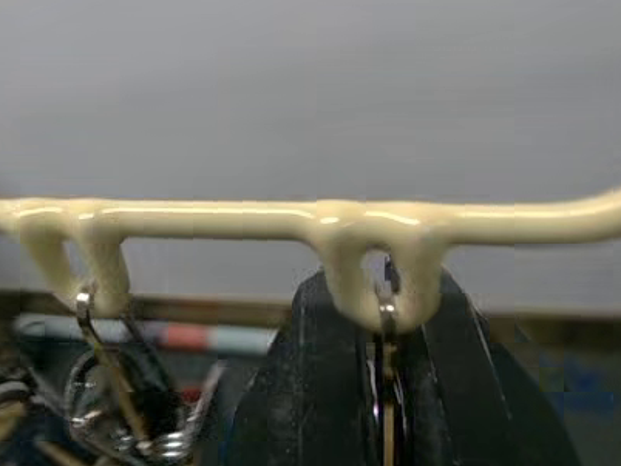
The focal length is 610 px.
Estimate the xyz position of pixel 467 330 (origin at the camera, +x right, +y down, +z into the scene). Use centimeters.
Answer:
(1.9, 1.2, 7.4)

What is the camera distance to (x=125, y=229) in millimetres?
82

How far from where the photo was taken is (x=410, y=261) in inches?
2.82

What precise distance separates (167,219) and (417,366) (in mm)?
38

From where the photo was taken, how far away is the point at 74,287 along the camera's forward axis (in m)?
0.091

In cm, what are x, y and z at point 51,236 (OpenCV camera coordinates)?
(-3.6, 0.1, 8.4)

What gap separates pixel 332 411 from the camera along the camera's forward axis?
64mm

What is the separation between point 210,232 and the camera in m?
0.081

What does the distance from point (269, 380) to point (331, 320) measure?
0.012m

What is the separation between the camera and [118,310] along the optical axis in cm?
9.1

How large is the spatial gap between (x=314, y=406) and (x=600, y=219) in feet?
0.125

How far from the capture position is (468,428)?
2.44 inches

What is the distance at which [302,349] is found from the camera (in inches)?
2.83

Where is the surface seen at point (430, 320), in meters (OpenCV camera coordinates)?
(0.015, 0.011, 0.075)

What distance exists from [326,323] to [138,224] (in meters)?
0.029

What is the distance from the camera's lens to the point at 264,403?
0.219ft
